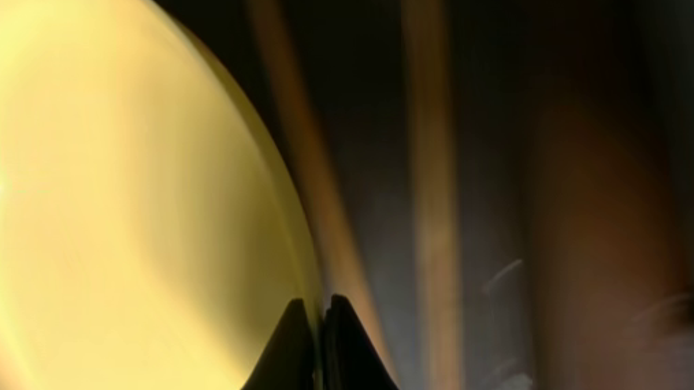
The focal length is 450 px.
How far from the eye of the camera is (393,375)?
21.1 centimetres

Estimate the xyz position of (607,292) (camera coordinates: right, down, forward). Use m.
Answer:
(0.116, 0.043, 0.211)

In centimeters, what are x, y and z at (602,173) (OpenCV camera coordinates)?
(11.7, -1.0, 21.2)

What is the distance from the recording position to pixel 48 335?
13.4cm

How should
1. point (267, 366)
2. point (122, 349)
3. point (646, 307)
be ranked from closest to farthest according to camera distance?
point (267, 366) < point (122, 349) < point (646, 307)

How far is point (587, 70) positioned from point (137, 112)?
0.197 meters

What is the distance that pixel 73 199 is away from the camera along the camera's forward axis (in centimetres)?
13.3

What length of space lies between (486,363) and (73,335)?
170 mm

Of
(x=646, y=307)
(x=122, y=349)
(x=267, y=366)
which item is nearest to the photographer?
(x=267, y=366)

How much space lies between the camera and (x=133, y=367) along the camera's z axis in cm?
13.1

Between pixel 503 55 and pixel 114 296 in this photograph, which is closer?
pixel 114 296

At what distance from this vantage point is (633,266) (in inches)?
8.27

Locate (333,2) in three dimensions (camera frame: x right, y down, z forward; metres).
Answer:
(-0.007, -0.097, 0.219)

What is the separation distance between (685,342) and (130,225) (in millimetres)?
229

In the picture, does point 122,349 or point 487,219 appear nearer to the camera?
point 122,349

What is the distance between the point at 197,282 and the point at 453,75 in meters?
0.152

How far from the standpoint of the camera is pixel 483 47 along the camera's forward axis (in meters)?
0.215

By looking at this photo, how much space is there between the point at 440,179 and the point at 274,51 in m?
0.104

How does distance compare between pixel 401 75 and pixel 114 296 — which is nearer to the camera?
pixel 114 296

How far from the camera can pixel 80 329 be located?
133 millimetres

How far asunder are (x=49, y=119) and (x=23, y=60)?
0.067 ft

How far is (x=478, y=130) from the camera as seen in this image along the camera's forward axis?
0.214 metres

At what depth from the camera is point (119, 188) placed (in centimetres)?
13.2
